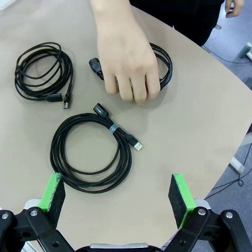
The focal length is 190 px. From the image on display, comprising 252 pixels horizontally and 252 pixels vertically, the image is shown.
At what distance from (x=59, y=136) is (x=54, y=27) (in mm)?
308

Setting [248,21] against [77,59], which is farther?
[248,21]

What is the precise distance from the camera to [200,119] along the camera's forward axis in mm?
379

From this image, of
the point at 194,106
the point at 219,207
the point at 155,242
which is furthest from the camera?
the point at 219,207

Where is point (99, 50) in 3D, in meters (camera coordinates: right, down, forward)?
(-0.044, -0.130, 0.304)

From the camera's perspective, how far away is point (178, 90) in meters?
0.395

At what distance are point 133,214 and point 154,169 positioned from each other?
3.71 inches

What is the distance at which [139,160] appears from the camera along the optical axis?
35.8cm

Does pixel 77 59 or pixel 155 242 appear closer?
pixel 155 242

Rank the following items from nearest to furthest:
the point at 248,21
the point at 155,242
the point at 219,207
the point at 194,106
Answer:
1. the point at 155,242
2. the point at 194,106
3. the point at 219,207
4. the point at 248,21

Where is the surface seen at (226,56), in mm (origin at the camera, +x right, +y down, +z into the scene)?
(897, -608, 1445)

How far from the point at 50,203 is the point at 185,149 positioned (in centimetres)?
31.2

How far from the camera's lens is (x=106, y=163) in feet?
1.169

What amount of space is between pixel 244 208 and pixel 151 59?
1.373 metres

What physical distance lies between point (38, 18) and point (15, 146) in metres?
0.383

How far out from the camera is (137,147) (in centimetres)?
35.7

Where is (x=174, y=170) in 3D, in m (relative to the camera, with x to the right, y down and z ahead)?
(0.096, 0.086, 0.353)

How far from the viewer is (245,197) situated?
114.1 centimetres

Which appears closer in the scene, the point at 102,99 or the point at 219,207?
the point at 102,99

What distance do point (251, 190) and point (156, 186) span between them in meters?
1.252

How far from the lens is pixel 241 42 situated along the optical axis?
1495mm

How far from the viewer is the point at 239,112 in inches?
15.12

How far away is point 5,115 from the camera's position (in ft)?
1.250
